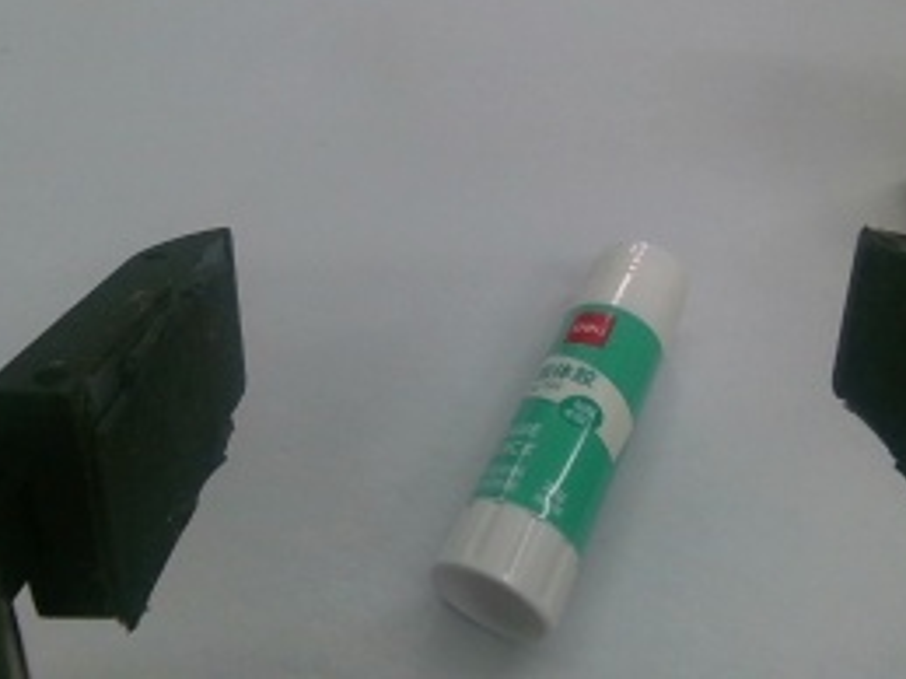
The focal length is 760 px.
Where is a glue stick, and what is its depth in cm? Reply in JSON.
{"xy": [505, 568], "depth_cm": 13.4}
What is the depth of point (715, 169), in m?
0.259
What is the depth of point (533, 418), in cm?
15.7
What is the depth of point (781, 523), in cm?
17.5
